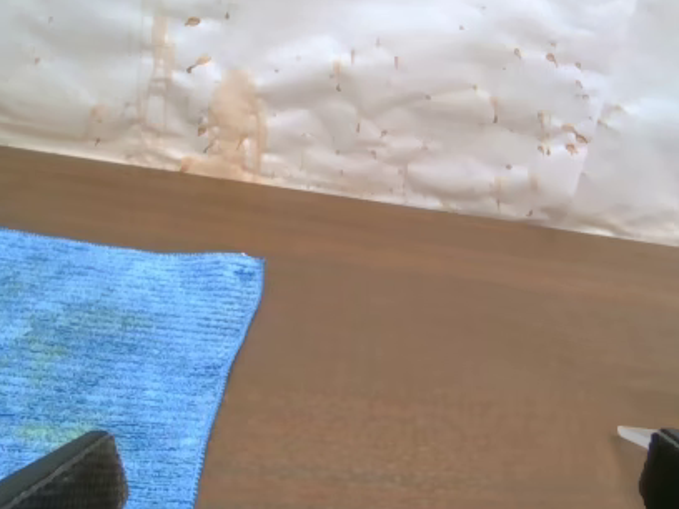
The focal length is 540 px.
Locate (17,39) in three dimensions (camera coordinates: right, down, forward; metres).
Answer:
(-0.323, -0.217, 0.562)

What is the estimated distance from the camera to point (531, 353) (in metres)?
0.41

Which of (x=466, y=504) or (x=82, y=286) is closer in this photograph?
(x=466, y=504)

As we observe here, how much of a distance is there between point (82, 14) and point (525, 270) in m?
0.51

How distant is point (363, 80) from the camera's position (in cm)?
57.0

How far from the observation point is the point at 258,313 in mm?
408

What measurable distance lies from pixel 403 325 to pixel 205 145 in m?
0.32

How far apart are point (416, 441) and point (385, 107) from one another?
37.7cm

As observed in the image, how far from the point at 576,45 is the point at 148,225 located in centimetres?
46.1

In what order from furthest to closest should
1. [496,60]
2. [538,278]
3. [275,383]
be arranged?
[496,60] > [538,278] > [275,383]

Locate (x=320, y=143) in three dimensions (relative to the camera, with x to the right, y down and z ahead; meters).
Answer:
(-0.020, -0.122, 0.602)

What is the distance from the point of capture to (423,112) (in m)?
0.58

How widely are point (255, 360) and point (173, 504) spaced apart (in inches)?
4.59

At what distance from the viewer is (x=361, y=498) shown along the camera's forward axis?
28.0 cm

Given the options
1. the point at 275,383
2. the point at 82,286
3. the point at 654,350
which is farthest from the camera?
the point at 654,350

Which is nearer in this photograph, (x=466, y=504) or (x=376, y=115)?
(x=466, y=504)

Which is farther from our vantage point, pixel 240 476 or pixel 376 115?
pixel 376 115

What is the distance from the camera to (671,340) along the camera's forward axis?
45.1 cm

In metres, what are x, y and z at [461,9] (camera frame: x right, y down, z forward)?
(0.123, -0.246, 0.537)

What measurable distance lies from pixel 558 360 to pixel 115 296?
0.33m

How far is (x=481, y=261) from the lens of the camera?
0.53 m

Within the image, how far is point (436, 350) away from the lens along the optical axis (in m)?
0.40

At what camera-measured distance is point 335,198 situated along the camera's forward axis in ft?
2.00
